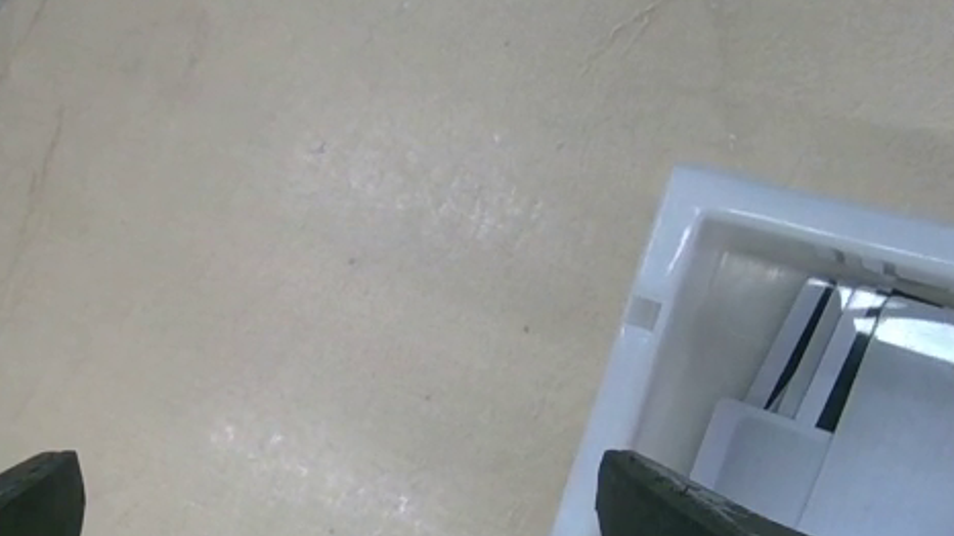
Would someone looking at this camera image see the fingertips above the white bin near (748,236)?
no
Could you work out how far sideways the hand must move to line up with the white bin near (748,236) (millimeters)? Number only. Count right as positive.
+96
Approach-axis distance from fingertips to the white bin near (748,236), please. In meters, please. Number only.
0.074
